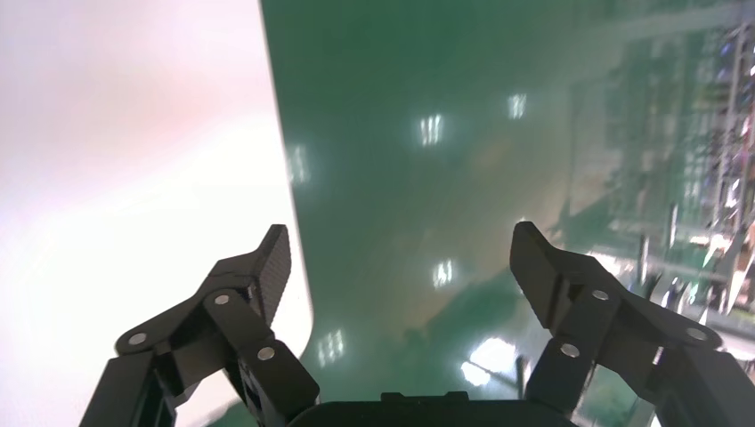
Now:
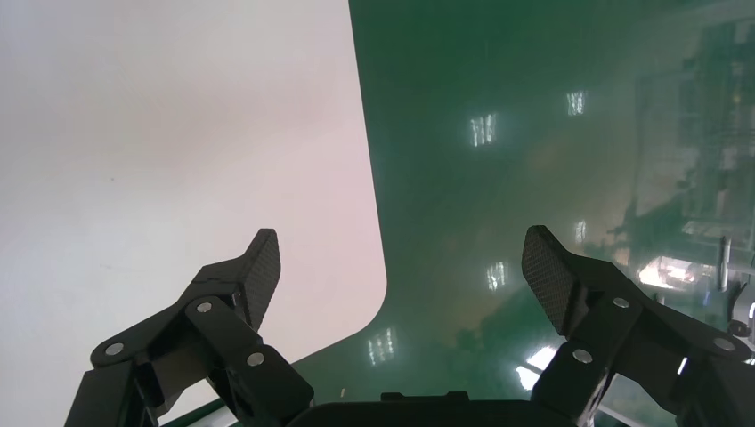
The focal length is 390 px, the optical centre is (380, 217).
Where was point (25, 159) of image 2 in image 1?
out of view
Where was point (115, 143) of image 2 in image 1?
out of view
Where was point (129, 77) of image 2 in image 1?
out of view
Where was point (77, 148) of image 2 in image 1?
out of view
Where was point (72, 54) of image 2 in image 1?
out of view
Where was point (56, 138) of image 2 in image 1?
out of view
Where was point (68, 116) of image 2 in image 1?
out of view
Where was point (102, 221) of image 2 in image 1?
out of view
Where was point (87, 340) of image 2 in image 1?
out of view
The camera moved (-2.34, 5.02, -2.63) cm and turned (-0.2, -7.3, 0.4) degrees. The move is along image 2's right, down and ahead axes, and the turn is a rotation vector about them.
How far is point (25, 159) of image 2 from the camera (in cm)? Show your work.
Match in image 1: out of view, so can't triangulate
Depth: about 23.8 cm
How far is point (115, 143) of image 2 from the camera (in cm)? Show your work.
Match in image 1: out of view, so can't triangulate
Depth: about 26.5 cm
